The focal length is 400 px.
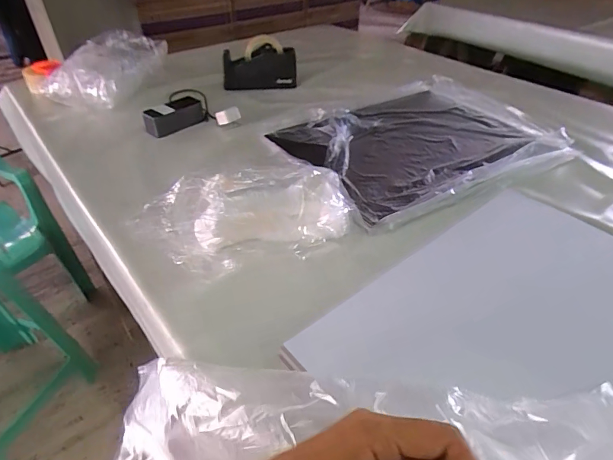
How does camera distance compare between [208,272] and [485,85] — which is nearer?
[208,272]

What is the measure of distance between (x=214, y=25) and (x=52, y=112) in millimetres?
999

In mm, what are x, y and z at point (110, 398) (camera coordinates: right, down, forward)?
(-665, 570, 1344)

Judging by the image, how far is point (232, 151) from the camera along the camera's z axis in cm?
89.8

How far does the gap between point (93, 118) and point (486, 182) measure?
927 mm

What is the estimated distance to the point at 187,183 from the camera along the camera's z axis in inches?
20.32

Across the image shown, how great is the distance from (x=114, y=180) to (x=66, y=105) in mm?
233

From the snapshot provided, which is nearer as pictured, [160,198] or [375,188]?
[160,198]

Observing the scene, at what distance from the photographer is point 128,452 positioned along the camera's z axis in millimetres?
410

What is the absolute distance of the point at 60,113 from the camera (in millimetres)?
1050

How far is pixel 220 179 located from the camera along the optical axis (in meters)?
0.579

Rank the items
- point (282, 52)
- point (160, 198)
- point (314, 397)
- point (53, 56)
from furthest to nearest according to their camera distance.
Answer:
point (53, 56) > point (282, 52) > point (160, 198) > point (314, 397)

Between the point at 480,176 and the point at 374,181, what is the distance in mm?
193

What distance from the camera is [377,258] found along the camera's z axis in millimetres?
620

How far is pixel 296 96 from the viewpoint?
3.659 feet

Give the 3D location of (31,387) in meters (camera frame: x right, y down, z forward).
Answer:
(-0.981, 0.564, 1.414)

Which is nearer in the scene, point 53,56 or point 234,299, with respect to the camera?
point 234,299

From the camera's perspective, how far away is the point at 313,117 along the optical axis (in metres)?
0.913

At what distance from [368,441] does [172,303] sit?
451 millimetres

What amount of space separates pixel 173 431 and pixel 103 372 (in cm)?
123.4

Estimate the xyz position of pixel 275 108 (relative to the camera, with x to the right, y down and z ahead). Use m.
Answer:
(-0.083, -0.330, 1.072)

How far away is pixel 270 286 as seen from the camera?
0.585m

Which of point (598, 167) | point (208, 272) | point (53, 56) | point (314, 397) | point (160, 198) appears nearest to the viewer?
point (314, 397)
